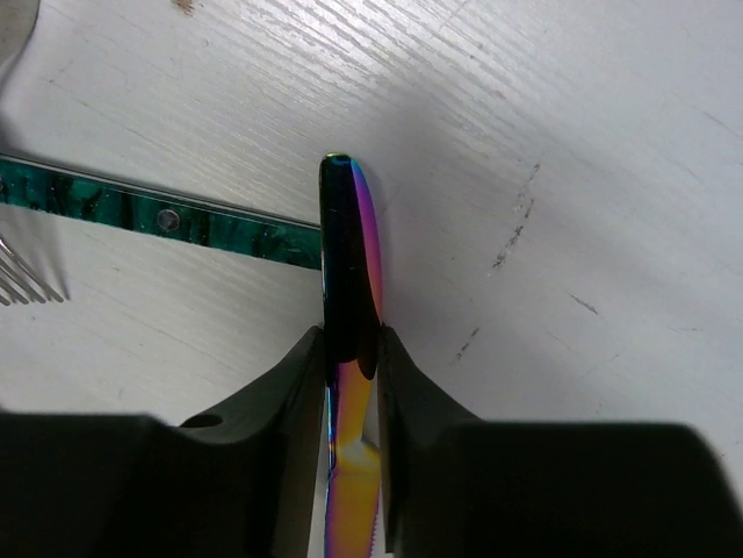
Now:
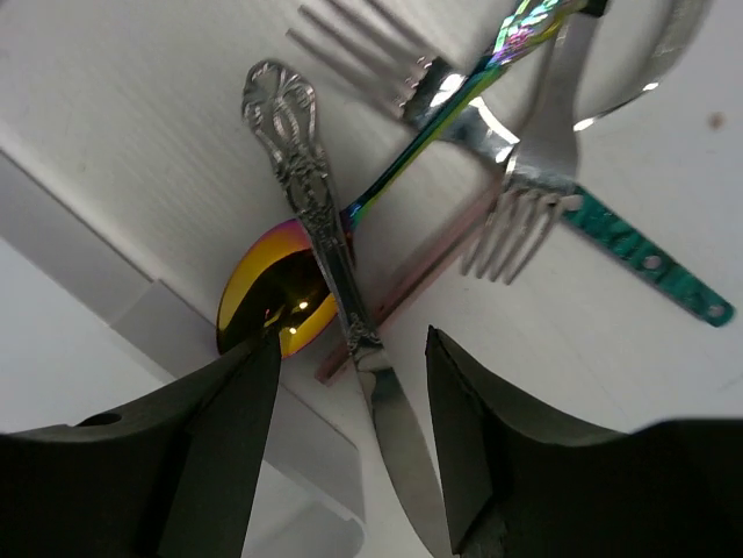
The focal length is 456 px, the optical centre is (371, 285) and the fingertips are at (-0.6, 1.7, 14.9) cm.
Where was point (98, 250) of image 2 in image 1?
out of view
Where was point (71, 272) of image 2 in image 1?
out of view
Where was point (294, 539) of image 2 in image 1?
out of view
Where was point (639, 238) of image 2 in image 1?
[124, 196]
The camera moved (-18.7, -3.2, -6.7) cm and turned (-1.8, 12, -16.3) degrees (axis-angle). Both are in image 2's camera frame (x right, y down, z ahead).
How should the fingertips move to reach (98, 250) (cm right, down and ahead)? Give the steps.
Match in image 1: out of view, so can't triangulate
Depth by eye ≈ 16.8 cm
Right of the camera = (x - centre x) * depth / focal length = (98 - 371) * 16.8 / 456 = -10.1 cm
Down from the camera = (y - centre y) * depth / focal length = (250 - 285) * 16.8 / 456 = -1.3 cm
From the fingertips = (right, down, depth) - fingertips = (-10.1, -1.3, 16.8) - (-0.6, 1.7, 14.9) = (-9.5, -3.0, 1.9) cm
Would closing now pinch that exact spot? no
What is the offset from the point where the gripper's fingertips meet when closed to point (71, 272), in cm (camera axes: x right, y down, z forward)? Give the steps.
Match in image 1: out of view, so can't triangulate
Depth by eye ≈ 15.0 cm
Right of the camera = (x - centre x) * depth / focal length = (71 - 371) * 15.0 / 456 = -9.9 cm
Down from the camera = (y - centre y) * depth / focal length = (272 - 285) * 15.0 / 456 = -0.4 cm
From the fingertips = (right, down, depth) - fingertips = (-9.9, -0.4, 15.0) - (-0.6, 1.7, 14.9) = (-9.3, -2.1, 0.1) cm
Would closing now pinch that exact spot? no
